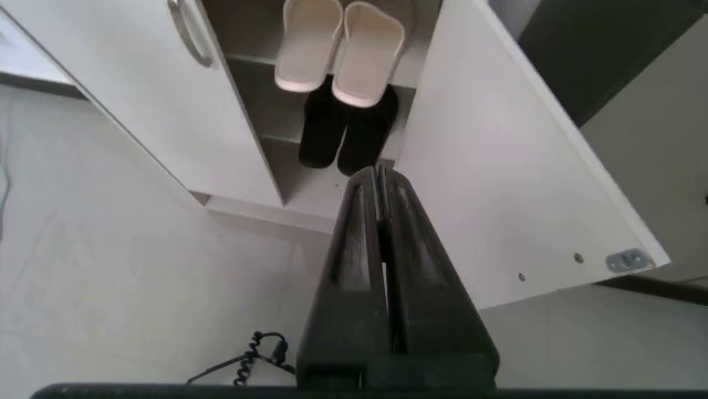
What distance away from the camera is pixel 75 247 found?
3.264 feet

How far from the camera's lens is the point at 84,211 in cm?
103.3

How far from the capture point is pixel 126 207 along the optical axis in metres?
1.035

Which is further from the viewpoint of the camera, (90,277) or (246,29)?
(90,277)

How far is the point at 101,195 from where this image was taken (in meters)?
1.048

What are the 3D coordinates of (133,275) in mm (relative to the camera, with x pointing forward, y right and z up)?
(967, -583, -211)

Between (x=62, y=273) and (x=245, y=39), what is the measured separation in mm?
864

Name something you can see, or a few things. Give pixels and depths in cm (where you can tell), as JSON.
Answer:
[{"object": "open door", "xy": [509, 190]}, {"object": "black slippers", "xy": [345, 126], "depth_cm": 71.2}, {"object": "coiled cable", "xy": [249, 355]}]

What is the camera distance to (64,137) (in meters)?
1.095

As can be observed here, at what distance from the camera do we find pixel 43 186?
1060 millimetres

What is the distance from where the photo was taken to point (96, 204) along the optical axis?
1.039 meters

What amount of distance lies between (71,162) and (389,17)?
1.069 m

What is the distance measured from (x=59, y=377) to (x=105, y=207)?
1.443 feet

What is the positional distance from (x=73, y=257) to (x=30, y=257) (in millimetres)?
120

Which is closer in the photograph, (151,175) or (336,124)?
(336,124)

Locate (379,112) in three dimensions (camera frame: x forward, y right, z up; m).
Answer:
(0.690, 0.055, 0.161)

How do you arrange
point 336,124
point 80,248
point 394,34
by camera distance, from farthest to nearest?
1. point 80,248
2. point 336,124
3. point 394,34

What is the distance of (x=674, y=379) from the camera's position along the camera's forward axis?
92.9cm
